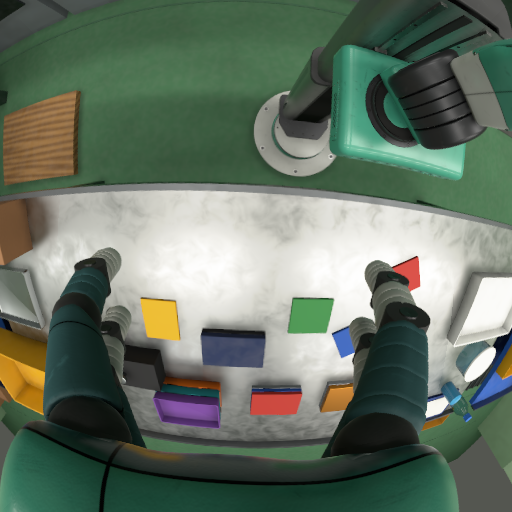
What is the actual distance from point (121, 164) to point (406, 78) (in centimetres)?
148.1

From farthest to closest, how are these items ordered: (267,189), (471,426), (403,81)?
(471,426) > (267,189) > (403,81)

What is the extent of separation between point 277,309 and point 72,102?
166.0 cm

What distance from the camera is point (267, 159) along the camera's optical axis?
1.263m

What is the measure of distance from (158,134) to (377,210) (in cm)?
122.0

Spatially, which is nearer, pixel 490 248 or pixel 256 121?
pixel 490 248

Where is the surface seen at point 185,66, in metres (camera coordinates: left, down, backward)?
(0.392, -1.052, -1.094)

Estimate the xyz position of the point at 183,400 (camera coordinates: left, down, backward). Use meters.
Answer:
(0.214, 0.427, -0.644)

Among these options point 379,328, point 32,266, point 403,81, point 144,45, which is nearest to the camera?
point 379,328

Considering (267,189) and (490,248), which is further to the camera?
(490,248)

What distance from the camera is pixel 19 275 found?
587mm

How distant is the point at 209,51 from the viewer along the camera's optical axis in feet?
3.498

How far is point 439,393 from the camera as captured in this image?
852 mm

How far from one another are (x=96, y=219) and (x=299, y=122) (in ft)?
3.257

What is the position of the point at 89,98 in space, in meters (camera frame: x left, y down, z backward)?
(1.027, -0.971, -1.110)

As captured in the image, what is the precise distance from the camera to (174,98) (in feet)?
3.812

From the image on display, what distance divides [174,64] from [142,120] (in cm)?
37.4

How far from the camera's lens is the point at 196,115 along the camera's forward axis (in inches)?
47.46

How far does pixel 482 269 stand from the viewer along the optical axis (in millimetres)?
619

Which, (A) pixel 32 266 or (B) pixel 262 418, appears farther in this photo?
(B) pixel 262 418

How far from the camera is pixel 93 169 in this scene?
1.277 metres

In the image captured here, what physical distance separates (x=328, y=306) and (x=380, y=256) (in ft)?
0.611

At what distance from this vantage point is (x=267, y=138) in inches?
48.14
